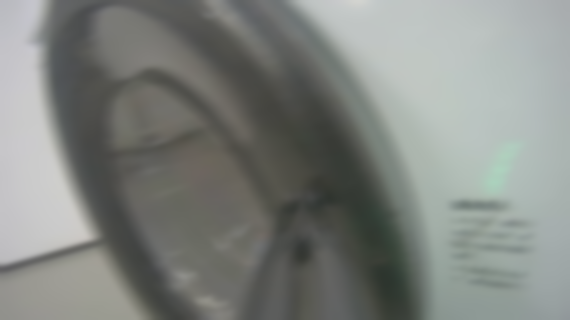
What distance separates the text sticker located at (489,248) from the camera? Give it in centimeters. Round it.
11 cm.
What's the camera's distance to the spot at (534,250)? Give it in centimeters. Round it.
10 cm.
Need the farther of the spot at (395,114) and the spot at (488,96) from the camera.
The spot at (395,114).
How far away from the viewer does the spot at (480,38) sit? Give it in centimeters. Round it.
9 cm.
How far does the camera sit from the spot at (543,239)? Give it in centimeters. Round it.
10 cm.
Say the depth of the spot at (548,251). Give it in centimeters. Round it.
10 cm.
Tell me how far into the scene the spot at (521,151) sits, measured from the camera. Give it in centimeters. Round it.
10 cm.
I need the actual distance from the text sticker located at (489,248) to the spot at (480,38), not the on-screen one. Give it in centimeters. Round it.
9 cm.
